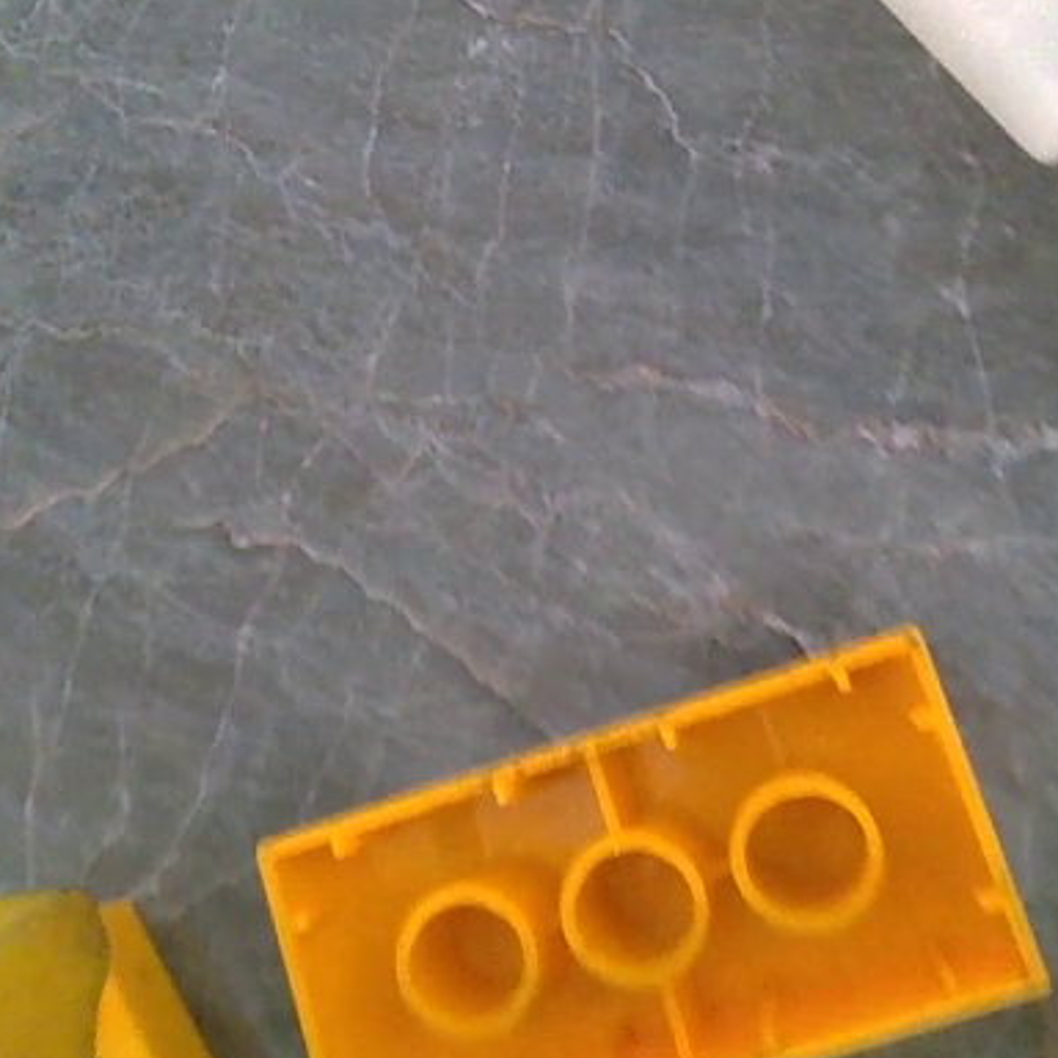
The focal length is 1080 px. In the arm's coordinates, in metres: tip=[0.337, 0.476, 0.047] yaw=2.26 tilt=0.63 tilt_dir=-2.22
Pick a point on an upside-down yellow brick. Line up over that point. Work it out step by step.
Upside-down yellow brick: pixel (646, 946)
Where the gripper would land: (647, 943)
Gap right in the image ≈ -0.001 m
Gap up in the image ≈ -0.001 m
Image right, in the arm's axes = (cos(yaw), sin(yaw)) = (cos(2.26), sin(2.26)) = (-0.636, 0.772)
Image up, in the arm's axes = (-sin(yaw), cos(yaw)) = (-0.772, -0.636)
Move = gap right × image right + gap up × image up = -0.001 × (-0.636, 0.772) + (-0.001) × (-0.772, -0.636) = (0.001, 0.000) m
Goal = tip + move = (0.337, 0.476) + (0.001, 0.000) = (0.338, 0.476) m
Length of the move = √(0.001² + 0.000²) = 0.001 m
Already lined up (within 0.02 m)? 0.001 < 0.02, so yes
